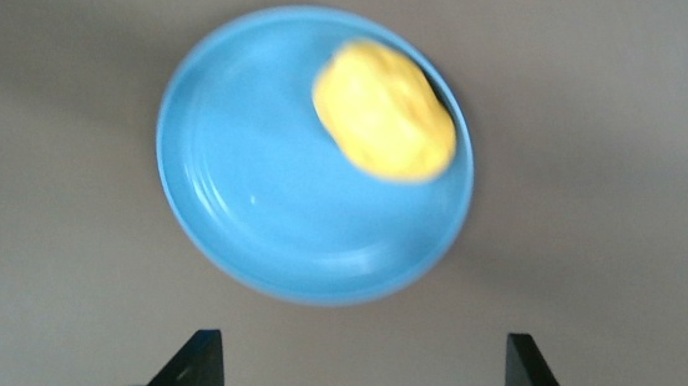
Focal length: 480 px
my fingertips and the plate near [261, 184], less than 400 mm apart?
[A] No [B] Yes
B
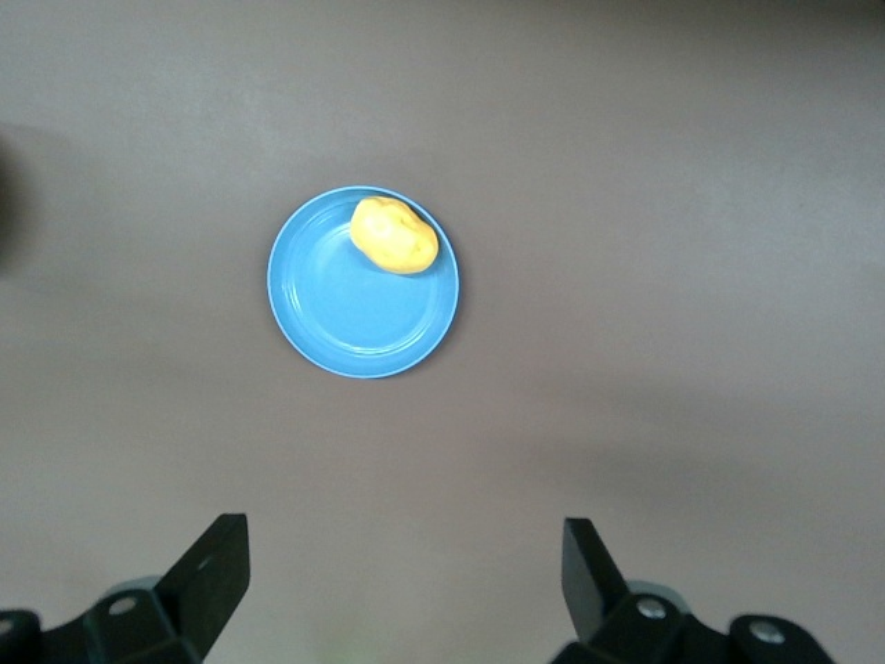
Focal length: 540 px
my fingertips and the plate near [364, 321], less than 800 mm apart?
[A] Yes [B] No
A
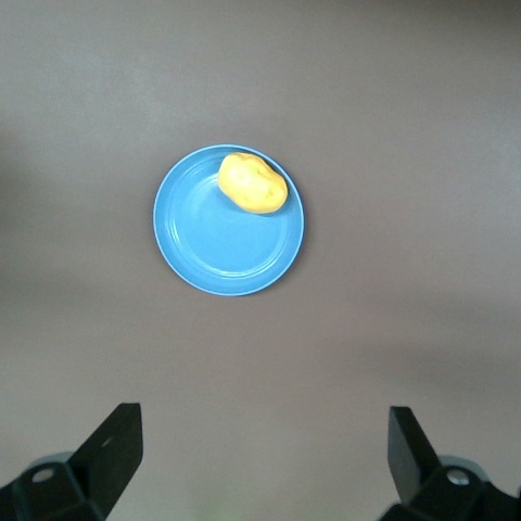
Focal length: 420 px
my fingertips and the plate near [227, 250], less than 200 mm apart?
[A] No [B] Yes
A
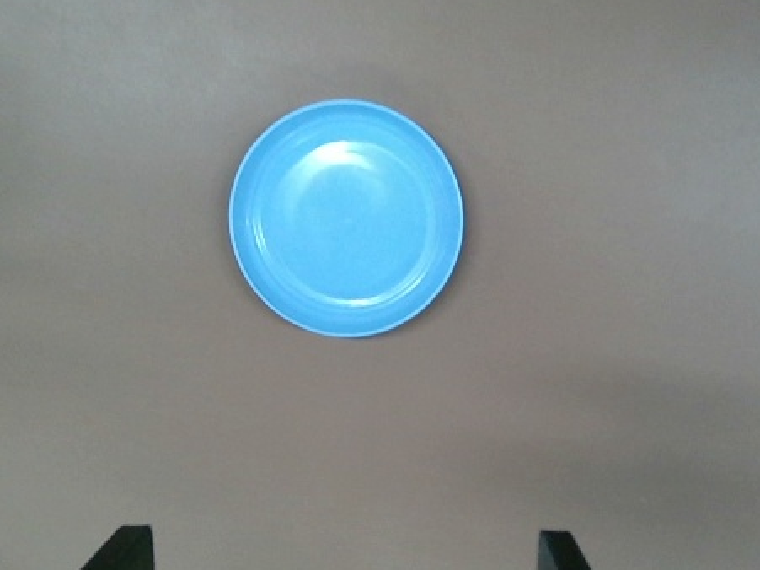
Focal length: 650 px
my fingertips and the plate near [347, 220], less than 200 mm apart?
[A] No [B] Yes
A
